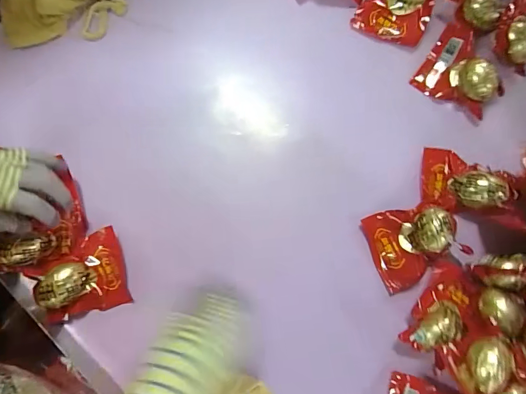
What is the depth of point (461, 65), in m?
0.482
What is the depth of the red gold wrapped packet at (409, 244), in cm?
45.4
